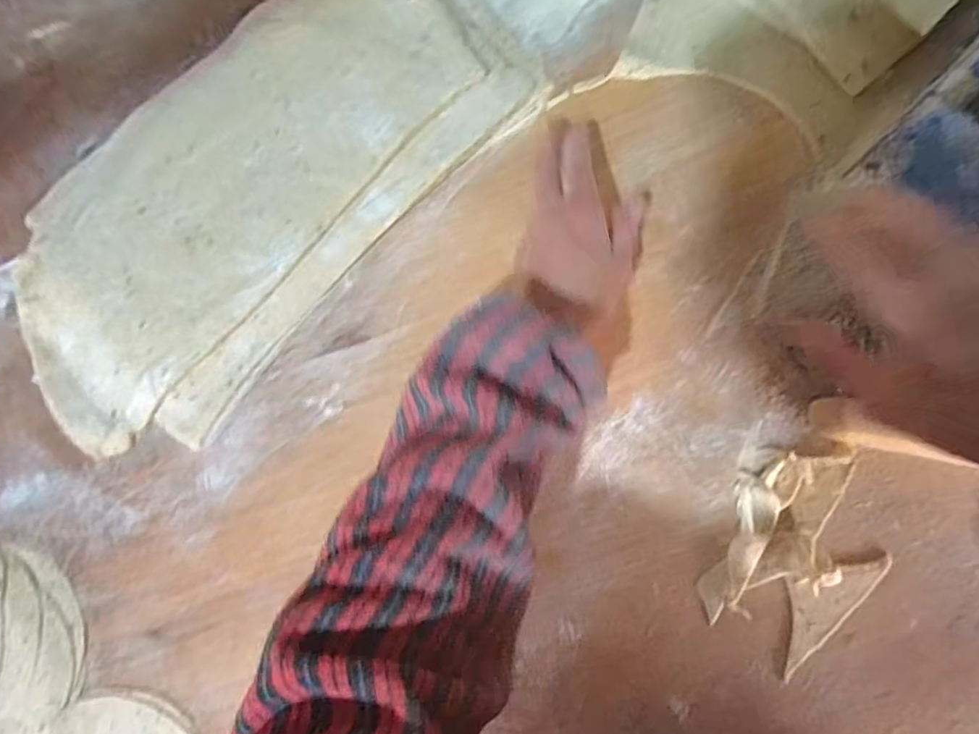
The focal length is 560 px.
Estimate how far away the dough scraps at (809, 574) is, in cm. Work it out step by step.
Endpoints: (845, 443), (712, 626)
True span ≈ 15.0 cm
Apparent span = √((845 - 712)² + (626 - 443)²) = 226 px
Distance from the camera = focal length × true span / apparent span = 560 × 15.0 / 226 = 37.2 cm
